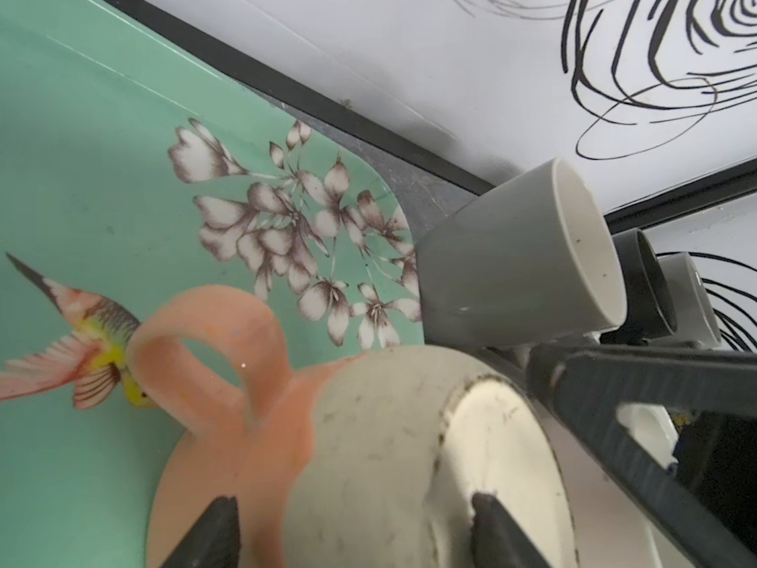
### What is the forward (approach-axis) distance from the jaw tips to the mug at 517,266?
11.9cm along the approach axis.

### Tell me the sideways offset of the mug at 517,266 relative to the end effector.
7.4cm to the right or so.

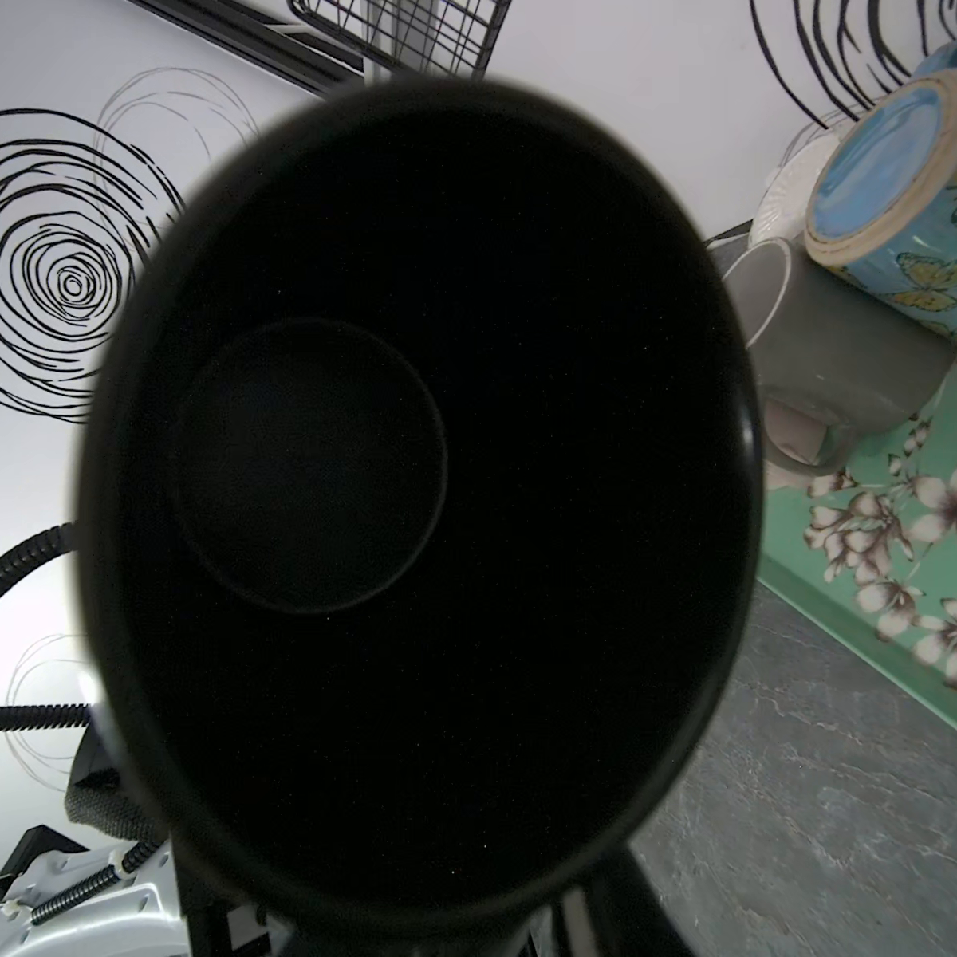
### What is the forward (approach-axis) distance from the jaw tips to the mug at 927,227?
19.3cm along the approach axis.

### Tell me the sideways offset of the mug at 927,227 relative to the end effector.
19.2cm to the right or so.

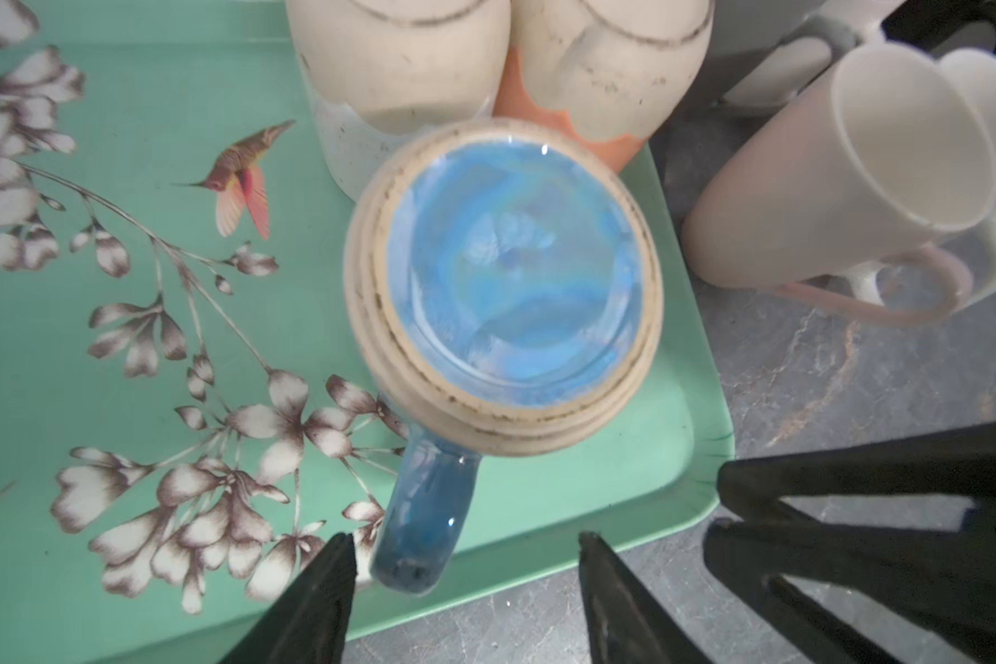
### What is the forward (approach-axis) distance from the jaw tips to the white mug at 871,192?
8.6cm along the approach axis.

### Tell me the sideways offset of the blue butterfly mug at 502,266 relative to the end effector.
0.8cm to the right or so.

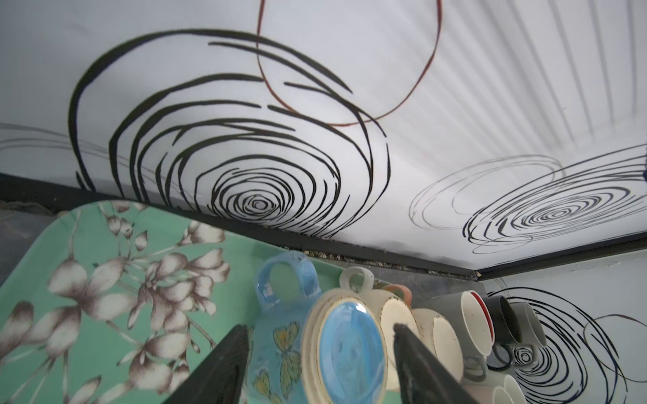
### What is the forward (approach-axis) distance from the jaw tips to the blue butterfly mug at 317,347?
2.9cm along the approach axis.

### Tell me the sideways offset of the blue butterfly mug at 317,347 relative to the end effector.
0.2cm to the left or so.

